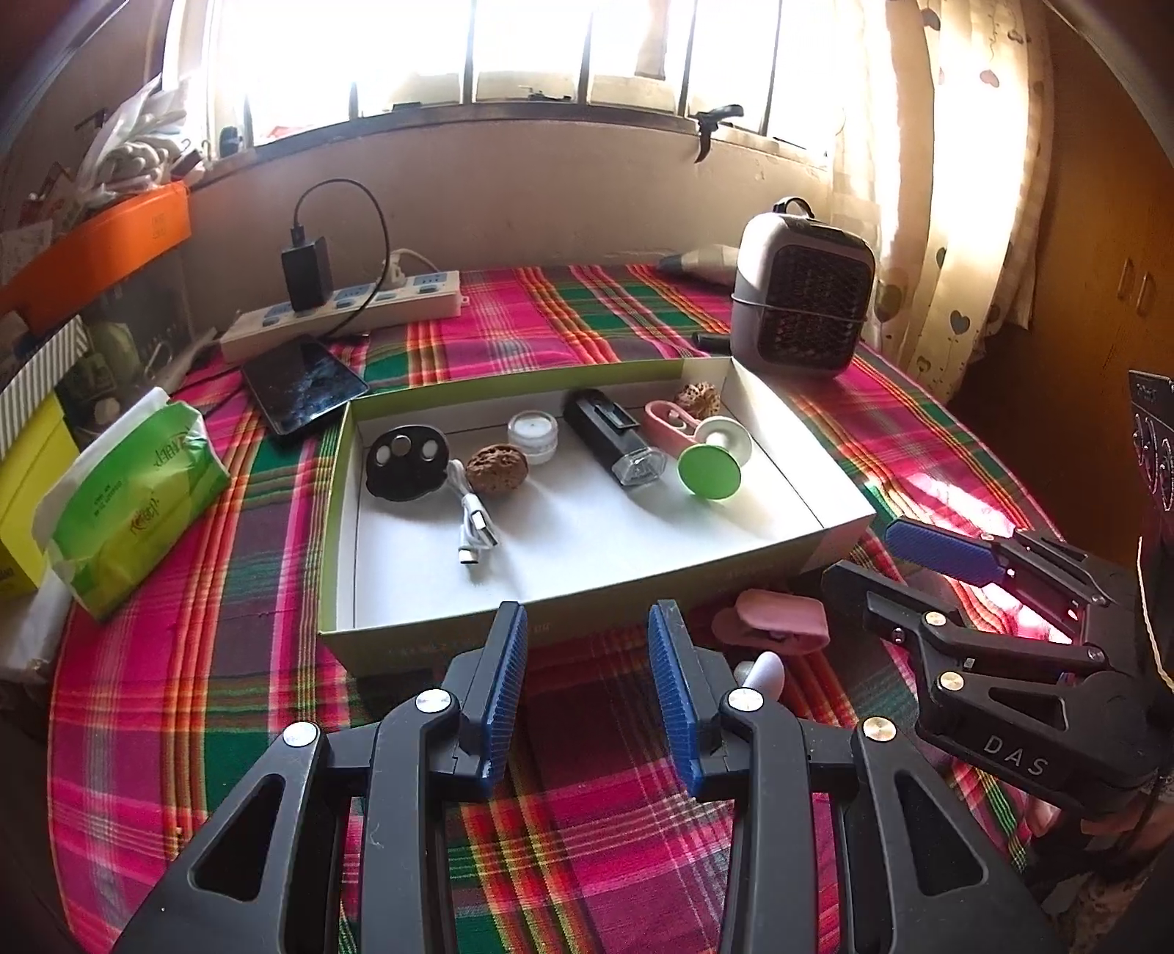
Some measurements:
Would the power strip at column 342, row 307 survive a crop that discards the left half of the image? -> no
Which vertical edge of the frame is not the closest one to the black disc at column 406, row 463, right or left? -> right
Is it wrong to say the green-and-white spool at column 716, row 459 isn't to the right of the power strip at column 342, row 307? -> yes
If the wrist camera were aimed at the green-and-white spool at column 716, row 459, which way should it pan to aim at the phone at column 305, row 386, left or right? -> left
